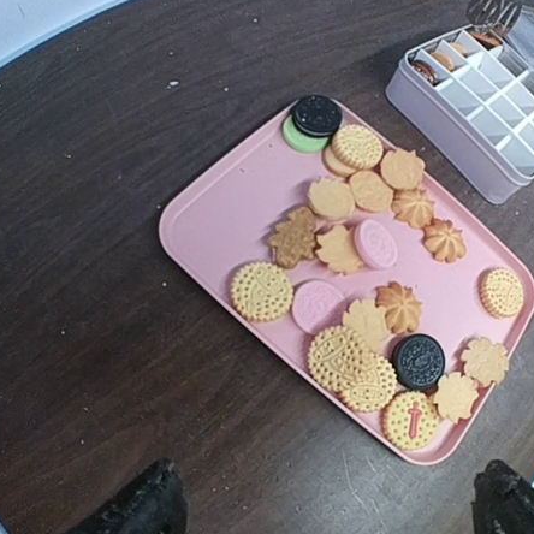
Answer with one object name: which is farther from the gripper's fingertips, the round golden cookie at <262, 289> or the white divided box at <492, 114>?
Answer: the white divided box
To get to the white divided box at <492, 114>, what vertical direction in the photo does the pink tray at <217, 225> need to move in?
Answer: up
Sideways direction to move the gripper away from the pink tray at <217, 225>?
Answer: right
